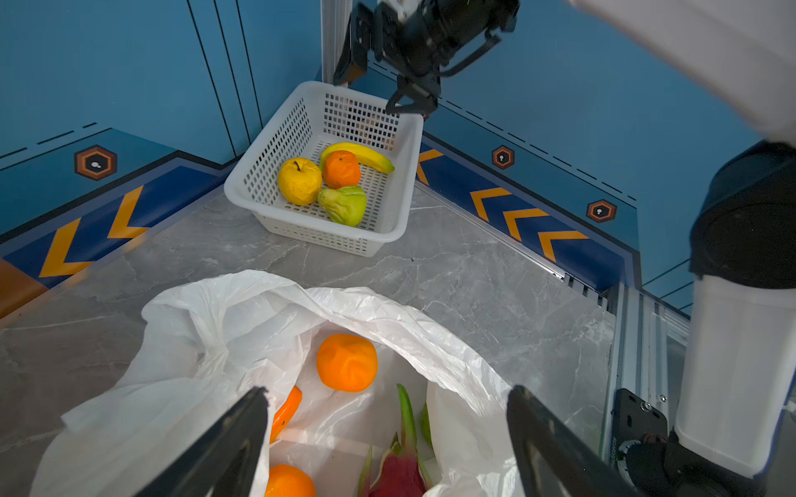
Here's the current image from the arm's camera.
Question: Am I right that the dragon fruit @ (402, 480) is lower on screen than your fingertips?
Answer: Yes.

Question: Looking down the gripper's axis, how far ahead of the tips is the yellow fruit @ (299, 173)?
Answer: 41.6 cm.

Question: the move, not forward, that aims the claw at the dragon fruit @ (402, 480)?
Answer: Right 1.5 cm, down 23.2 cm.

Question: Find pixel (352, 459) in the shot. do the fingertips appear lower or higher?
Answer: Higher.

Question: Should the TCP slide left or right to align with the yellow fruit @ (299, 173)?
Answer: Left.

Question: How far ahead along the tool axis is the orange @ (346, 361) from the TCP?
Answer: 17.5 cm.

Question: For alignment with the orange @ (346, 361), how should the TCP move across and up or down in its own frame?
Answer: Left 4.7 cm, down 17.6 cm.

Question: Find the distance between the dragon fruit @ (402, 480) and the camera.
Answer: 27.6 cm.

